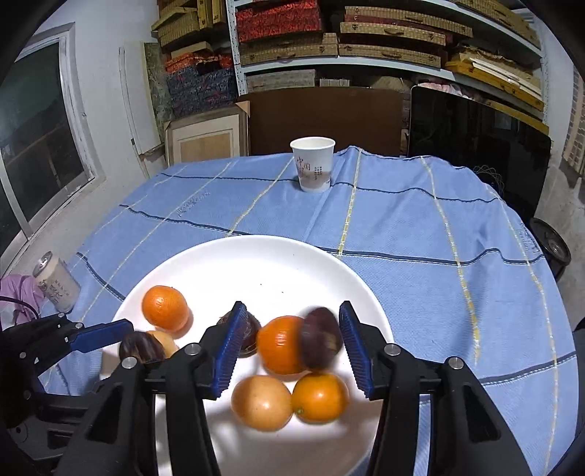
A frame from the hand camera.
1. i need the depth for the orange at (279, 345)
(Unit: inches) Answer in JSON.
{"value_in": 5.6}
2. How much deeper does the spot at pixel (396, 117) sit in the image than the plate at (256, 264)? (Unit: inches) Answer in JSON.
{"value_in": 26.6}
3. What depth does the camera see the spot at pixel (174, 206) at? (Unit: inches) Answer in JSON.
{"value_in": 15.7}
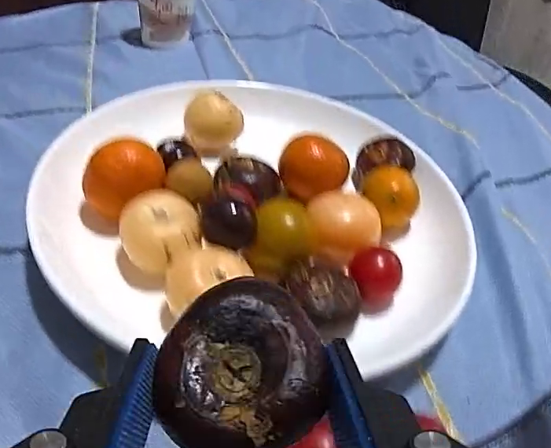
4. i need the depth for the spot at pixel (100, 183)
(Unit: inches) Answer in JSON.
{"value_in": 9.5}
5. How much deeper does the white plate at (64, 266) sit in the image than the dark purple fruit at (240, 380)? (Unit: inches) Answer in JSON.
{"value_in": 4.3}
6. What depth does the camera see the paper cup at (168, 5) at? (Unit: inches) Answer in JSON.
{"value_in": 17.9}
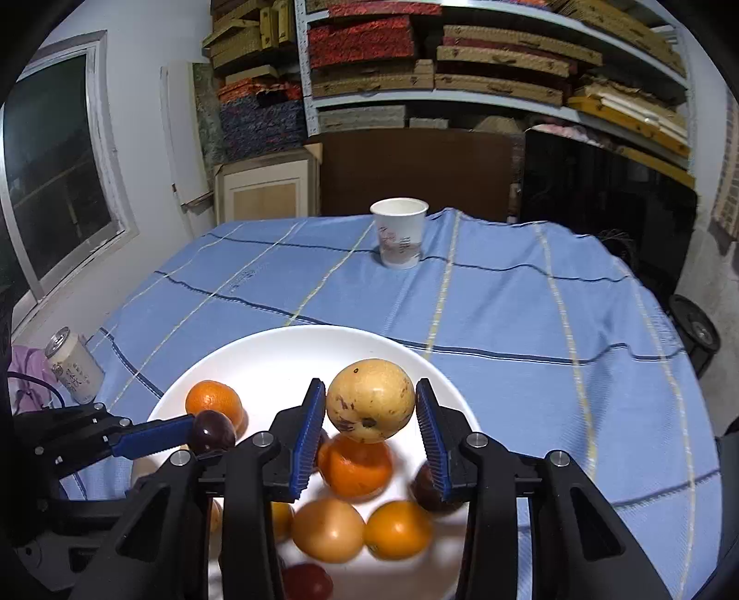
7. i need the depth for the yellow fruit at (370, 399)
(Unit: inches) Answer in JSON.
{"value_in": 4.4}
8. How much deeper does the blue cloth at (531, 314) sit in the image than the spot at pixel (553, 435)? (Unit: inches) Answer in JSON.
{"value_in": 4.4}
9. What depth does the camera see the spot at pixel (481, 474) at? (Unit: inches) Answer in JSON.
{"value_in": 2.5}
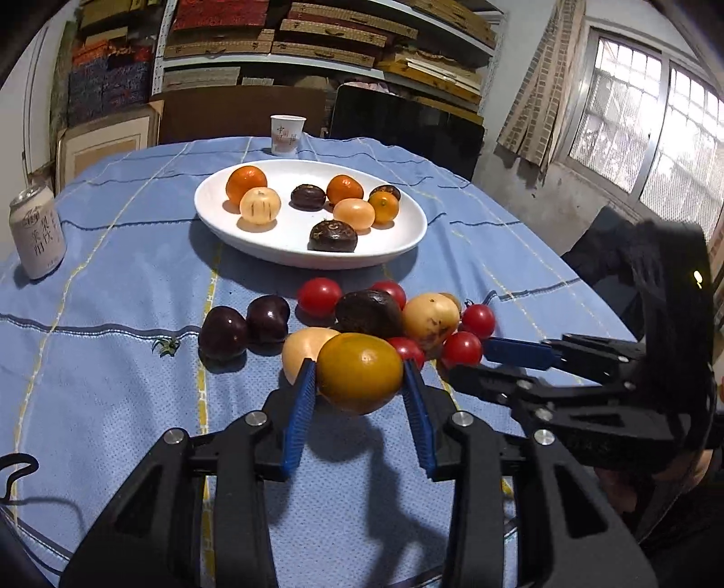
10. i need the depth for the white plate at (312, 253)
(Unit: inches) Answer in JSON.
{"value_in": 7.6}
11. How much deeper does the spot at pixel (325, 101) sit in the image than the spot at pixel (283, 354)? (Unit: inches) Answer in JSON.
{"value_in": 39.5}
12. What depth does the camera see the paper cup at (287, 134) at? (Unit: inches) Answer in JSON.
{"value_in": 18.5}
